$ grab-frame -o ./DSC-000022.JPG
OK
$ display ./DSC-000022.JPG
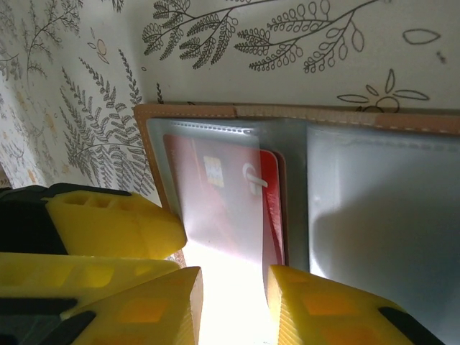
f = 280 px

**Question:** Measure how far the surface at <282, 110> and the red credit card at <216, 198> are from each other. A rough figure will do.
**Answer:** 0.05 meters

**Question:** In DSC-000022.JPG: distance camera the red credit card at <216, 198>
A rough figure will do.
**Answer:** 0.12 meters

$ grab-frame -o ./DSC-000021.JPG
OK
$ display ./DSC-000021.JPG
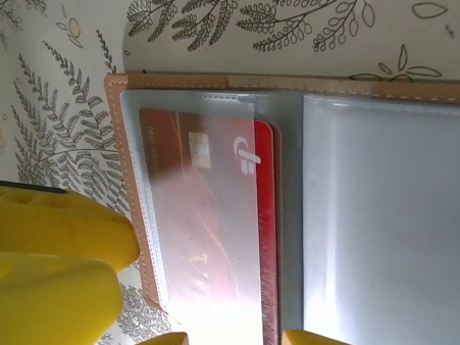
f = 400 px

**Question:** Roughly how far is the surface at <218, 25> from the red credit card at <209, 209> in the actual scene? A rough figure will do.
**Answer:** 0.06 meters

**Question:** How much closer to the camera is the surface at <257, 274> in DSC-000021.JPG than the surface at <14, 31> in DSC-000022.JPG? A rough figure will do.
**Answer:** 0.08 meters

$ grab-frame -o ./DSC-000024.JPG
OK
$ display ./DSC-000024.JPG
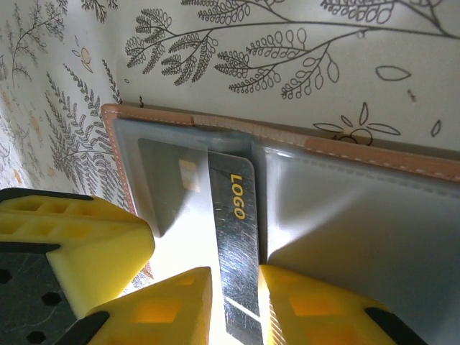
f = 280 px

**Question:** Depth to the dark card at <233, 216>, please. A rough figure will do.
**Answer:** 0.10 meters

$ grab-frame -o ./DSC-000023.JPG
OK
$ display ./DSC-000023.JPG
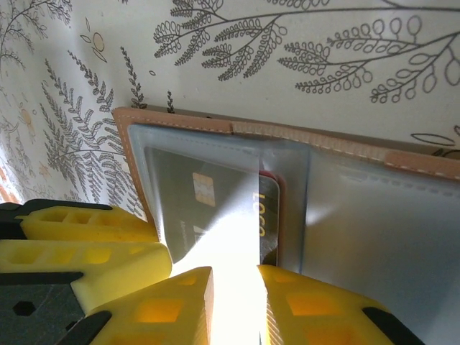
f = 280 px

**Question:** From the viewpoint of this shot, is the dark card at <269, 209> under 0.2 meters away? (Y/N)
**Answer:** Y

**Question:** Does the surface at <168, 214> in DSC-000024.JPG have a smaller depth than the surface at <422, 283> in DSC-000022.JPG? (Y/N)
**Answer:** N

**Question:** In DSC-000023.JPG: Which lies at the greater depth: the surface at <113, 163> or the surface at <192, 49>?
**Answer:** the surface at <113, 163>

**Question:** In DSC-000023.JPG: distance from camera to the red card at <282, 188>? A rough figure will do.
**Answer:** 0.09 meters

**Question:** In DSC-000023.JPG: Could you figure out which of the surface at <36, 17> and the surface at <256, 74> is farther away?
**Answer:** the surface at <36, 17>

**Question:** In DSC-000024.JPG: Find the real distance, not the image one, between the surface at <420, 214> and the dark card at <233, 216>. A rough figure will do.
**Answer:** 0.06 meters

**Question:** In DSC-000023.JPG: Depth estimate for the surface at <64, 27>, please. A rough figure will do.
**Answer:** 0.13 meters

